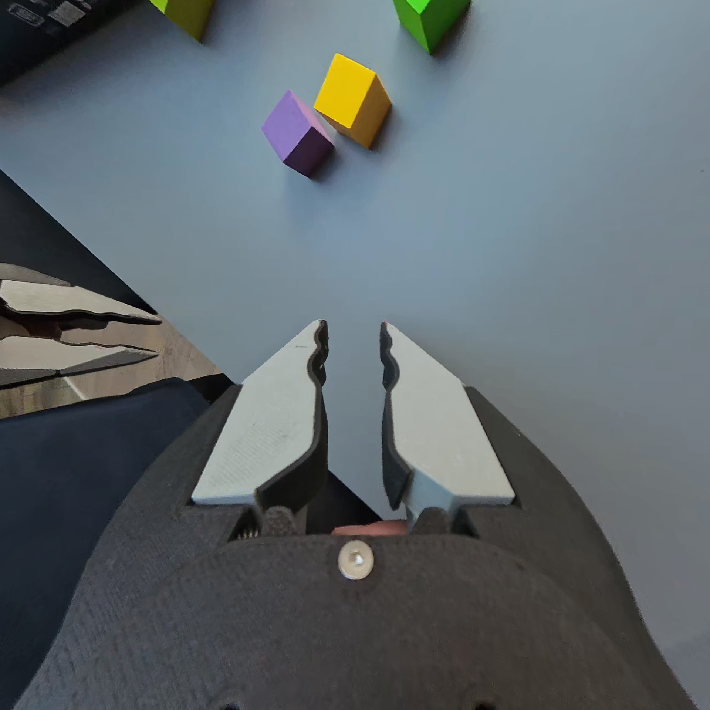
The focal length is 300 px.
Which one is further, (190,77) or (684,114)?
(190,77)

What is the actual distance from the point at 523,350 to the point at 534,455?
0.101 metres

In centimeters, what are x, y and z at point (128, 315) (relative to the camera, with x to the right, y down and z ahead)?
(-19.5, -3.4, 25.7)

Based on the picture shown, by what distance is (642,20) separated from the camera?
4.65 inches

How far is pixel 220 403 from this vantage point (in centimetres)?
8.7

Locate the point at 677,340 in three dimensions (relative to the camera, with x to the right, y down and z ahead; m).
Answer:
(0.142, -0.006, 0.132)

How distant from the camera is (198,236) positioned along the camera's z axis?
0.240 meters

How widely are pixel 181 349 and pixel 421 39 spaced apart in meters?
1.594

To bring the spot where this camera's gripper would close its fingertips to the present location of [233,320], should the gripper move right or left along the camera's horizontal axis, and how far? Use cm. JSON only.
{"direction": "left", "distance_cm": 9.9}

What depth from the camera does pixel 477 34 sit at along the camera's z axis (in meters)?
0.141

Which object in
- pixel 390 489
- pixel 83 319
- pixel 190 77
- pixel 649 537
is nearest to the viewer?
pixel 390 489

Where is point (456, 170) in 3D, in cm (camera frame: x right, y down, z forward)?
(5.3, -9.6, 15.5)

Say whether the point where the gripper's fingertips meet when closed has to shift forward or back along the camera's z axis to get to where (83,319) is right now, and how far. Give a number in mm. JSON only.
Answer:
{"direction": "forward", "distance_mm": 102}

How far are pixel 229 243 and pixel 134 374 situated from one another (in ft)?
6.052

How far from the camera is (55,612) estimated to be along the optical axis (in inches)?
6.20

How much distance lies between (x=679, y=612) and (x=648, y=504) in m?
0.059

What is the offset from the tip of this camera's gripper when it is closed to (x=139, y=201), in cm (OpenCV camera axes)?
(-18.8, -12.0, 10.8)

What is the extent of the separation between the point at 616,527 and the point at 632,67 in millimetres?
211

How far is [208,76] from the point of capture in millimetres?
207

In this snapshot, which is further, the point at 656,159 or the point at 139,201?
the point at 139,201

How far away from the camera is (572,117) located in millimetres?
132

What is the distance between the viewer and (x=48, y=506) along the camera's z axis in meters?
0.183

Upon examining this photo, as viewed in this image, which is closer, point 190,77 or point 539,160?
point 539,160

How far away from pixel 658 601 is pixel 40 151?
1.996 ft

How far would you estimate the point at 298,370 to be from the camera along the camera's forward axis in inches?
3.97

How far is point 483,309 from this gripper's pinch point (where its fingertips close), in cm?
7.2

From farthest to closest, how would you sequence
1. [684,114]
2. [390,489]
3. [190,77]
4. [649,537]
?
[190,77] → [649,537] → [684,114] → [390,489]
